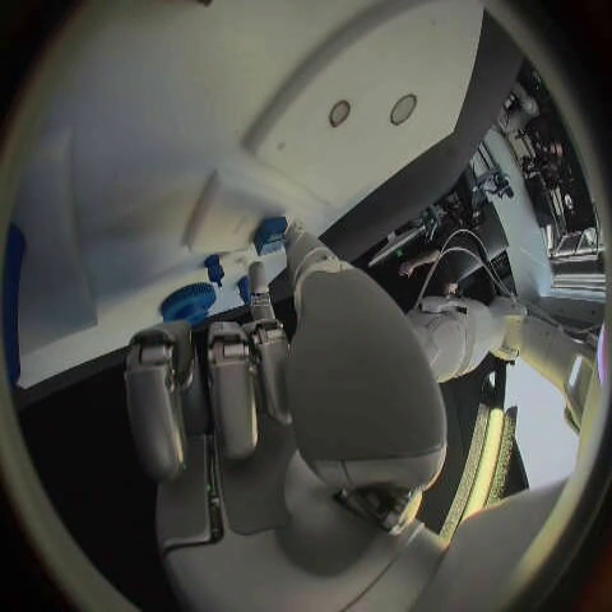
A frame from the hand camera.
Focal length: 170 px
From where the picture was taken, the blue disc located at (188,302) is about 144 millimetres away.
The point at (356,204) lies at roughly 185 millimetres from the camera.
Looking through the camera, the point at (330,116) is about 64 millimetres away.
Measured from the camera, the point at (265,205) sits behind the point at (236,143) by 46 millimetres.
